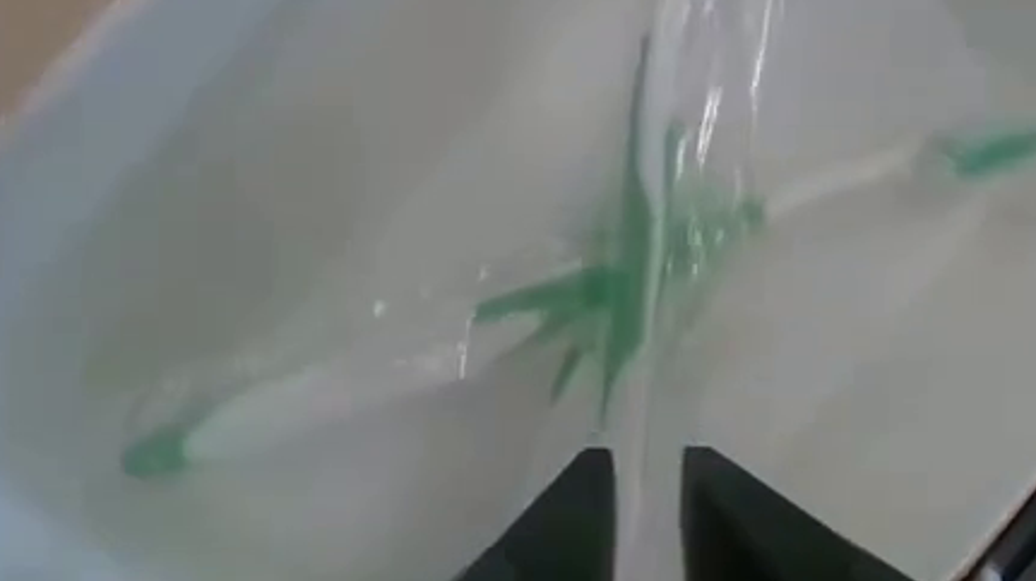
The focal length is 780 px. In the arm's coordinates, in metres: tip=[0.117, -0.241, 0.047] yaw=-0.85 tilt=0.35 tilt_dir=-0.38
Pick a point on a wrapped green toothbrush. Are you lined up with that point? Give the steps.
Wrapped green toothbrush: pixel (630, 303)
Going straight down, the gripper lands at: (557, 380)
Offset right in the picture: about 0.015 m
Offset up in the picture: about 0.015 m
Picture right, in the arm's axes = (cos(yaw), sin(yaw)) = (cos(-0.85), sin(-0.85)) = (0.660, -0.751)
Picture up, in the arm's axes = (-sin(yaw), cos(yaw)) = (0.751, 0.660)
Move = offset right * picture right + offset up * picture up = 0.015 * (0.660, -0.751) + 0.015 * (0.751, 0.660) = (0.021, -0.001) m
New position = tip + move = (0.117, -0.241) + (0.021, -0.001) = (0.138, -0.242) m
Length of the move = sqrt(0.021^2 + (-0.001)^2) = 0.021 m
Lined up (within 0.02 m)? 0.021 >= 0.02, so no
